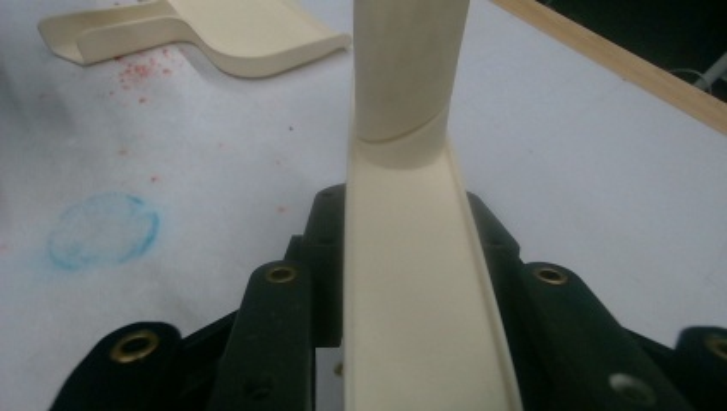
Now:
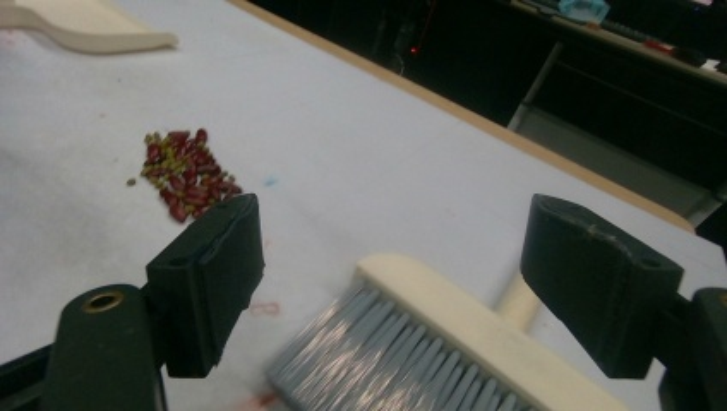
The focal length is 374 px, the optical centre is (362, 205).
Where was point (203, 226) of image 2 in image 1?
on the gripper
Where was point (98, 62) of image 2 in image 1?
[262, 94]
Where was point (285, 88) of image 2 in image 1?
[501, 118]
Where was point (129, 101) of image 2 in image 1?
[308, 176]
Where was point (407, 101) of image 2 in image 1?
[678, 127]
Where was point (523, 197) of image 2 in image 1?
out of view
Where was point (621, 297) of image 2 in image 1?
on the gripper
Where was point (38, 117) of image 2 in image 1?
[207, 223]
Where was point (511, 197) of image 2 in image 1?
out of view
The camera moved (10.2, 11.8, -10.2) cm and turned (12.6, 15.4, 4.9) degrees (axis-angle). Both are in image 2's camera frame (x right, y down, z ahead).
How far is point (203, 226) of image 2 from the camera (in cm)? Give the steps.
Match in image 1: it moves with the camera, so can't triangulate
Depth by eye: about 7.9 cm
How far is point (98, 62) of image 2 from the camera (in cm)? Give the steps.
Match in image 1: (262, 94)
Lens distortion: small
Without the rotation = (262, 94) rotated by (-12.6, -15.4, -4.9) degrees = (143, 186)
Disparity in y = 186 - 62 = 124 px
Pixels from centre = 186 - 205 = -19 px
Depth = (focal length * move down - pixels from centre * move ahead) / disparity = (374 * 11.8 - (-19) * (-10.2)) / 124 = (4413.2 - 193.8) / 124 = 4219.4 / 124 = 34.0 cm
